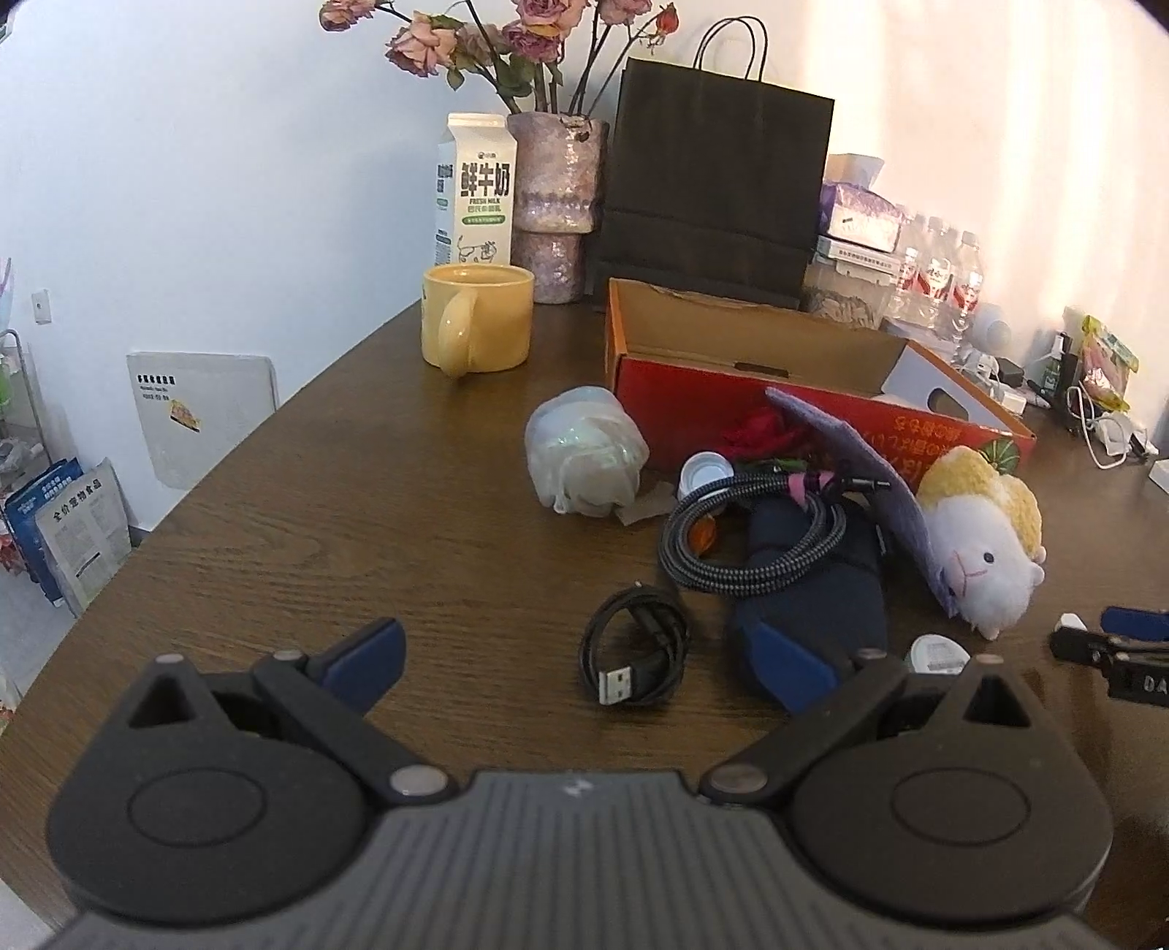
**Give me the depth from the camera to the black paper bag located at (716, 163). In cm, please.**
54.7 centimetres

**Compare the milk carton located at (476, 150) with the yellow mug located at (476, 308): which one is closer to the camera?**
the yellow mug

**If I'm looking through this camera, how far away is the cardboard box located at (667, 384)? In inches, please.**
12.0 inches

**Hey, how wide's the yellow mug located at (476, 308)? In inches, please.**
3.6 inches

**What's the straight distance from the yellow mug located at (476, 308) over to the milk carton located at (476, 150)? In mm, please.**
251 millimetres

